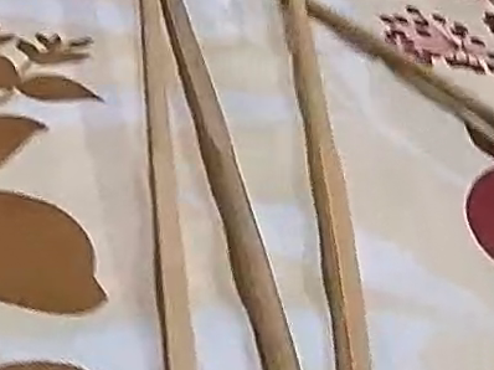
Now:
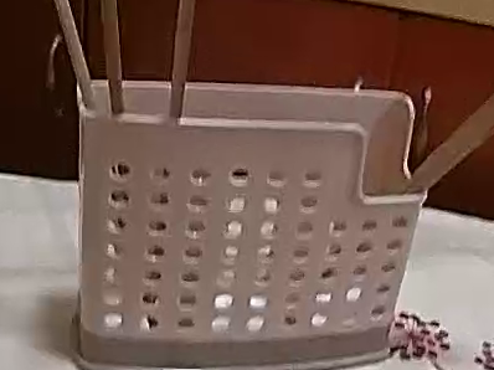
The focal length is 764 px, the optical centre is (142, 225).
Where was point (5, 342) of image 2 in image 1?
out of view
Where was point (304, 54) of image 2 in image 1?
out of view
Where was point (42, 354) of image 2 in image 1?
out of view
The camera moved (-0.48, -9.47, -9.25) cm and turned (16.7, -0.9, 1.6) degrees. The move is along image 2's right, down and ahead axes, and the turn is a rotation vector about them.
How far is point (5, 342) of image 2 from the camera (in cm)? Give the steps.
Same point in image 1: out of view, so can't triangulate
Estimated depth ≈ 43.2 cm
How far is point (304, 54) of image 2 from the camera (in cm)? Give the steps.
Same point in image 1: out of view, so can't triangulate
Estimated depth ≈ 78.8 cm
